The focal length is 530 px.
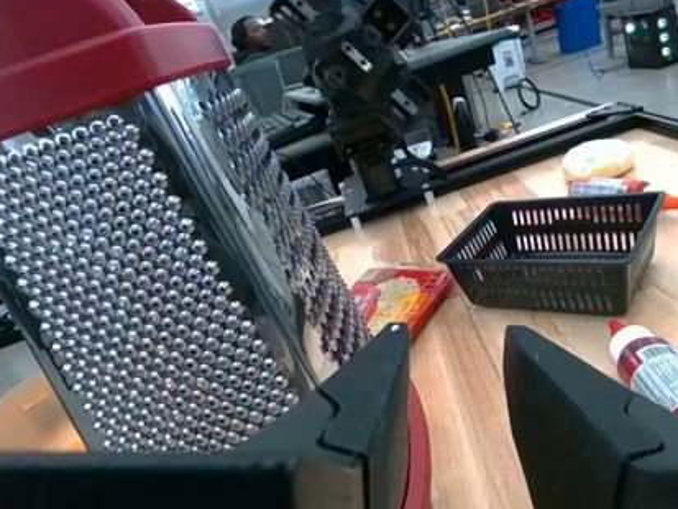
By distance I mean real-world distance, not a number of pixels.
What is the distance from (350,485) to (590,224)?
1.457 feet

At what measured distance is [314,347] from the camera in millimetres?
183

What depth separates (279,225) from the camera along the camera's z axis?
191 mm

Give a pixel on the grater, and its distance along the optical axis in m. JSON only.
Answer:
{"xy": [128, 237], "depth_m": 0.159}

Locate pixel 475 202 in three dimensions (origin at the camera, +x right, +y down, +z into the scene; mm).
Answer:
(175, -66, 670)

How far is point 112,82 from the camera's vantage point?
14.5 centimetres

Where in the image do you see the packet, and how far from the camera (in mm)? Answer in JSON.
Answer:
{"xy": [401, 301], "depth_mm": 477}

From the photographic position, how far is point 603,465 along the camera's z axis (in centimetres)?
6.1

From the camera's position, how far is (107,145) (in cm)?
15.1

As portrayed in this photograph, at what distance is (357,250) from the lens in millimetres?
668

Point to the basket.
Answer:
(558, 255)

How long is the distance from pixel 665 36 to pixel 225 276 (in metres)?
5.342

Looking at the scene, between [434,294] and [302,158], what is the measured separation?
28.17 inches

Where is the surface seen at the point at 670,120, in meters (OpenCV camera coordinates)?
(0.426, -0.173, 0.640)

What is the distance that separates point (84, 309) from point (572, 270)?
300 mm

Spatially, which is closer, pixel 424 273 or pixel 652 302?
pixel 652 302

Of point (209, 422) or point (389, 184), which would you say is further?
point (389, 184)

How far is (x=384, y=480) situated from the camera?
0.071m

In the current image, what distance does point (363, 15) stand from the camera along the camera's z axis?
1.849ft

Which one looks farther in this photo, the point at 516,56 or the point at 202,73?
the point at 516,56
